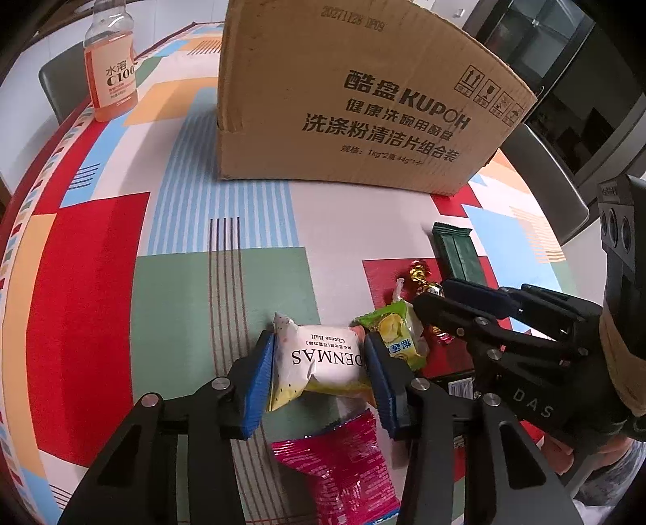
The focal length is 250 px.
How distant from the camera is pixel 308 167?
0.17m

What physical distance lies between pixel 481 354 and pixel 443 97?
15.2 cm

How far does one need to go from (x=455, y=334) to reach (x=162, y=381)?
0.501 feet

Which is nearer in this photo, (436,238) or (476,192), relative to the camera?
(436,238)

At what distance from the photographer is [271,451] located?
0.10 m

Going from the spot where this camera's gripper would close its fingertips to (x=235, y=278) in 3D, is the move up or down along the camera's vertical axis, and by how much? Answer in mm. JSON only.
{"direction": "up", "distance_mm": 32}

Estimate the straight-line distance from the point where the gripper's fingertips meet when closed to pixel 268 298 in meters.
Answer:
0.04

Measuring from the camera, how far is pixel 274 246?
151 millimetres

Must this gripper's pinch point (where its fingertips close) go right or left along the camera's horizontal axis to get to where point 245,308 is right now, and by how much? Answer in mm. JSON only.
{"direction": "left", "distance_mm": 40}

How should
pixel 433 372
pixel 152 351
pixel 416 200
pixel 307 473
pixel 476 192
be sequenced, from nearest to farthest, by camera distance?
pixel 307 473, pixel 152 351, pixel 433 372, pixel 416 200, pixel 476 192

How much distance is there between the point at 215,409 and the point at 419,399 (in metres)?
0.07

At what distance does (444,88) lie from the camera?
108mm

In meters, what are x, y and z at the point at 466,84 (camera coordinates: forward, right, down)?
(0.103, 0.095, -0.123)

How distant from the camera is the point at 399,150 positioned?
0.16m

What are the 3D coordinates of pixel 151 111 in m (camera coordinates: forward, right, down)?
(0.183, -0.187, -0.181)

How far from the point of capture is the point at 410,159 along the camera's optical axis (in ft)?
0.56

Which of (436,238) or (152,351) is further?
(436,238)

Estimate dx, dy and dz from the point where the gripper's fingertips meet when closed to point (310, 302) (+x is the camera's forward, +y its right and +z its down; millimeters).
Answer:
(11, -5, -19)

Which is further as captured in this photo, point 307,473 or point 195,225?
point 195,225

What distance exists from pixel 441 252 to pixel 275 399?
0.16m

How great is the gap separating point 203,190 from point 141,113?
0.563ft

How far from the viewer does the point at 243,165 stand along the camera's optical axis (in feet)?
0.49

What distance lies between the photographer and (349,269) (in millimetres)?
158

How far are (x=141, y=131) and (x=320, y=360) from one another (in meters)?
0.26

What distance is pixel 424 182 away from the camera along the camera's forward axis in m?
0.20

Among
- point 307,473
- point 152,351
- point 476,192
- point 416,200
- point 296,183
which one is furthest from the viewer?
point 476,192

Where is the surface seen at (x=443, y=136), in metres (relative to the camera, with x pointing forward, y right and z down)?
(0.148, 0.093, -0.103)
